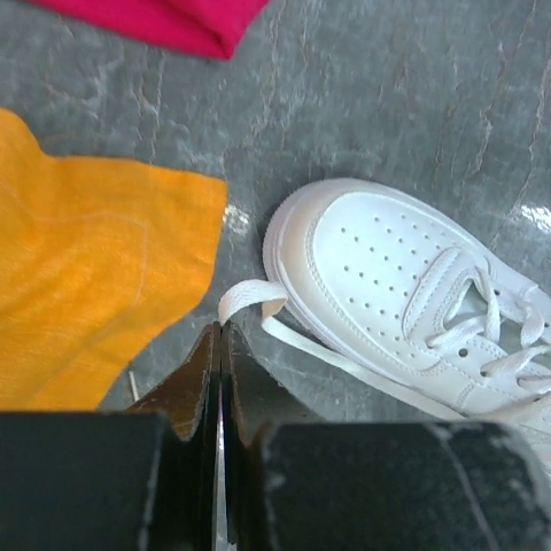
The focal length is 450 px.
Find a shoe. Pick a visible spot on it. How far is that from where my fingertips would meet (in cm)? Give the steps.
Where the fingertips would meet: pixel (222, 333), depth ~ 14.9 cm
Shoe: pixel (412, 307), depth ~ 20.8 cm
Forward = object depth - fingertip depth = 20.8 - 14.9 = 5.9 cm
Right of the fingertips ~ 8.8 cm
Down from the fingertips ~ -0.5 cm
Straight-line distance = sqrt(forward**2 + right**2 + down**2) = sqrt(5.9**2 + 8.8**2 + (-0.5)**2) = 10.6 cm
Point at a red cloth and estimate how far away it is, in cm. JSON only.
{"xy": [201, 28], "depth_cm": 23.4}
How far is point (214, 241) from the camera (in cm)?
24.4
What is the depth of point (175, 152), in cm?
24.7
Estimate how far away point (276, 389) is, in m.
0.09
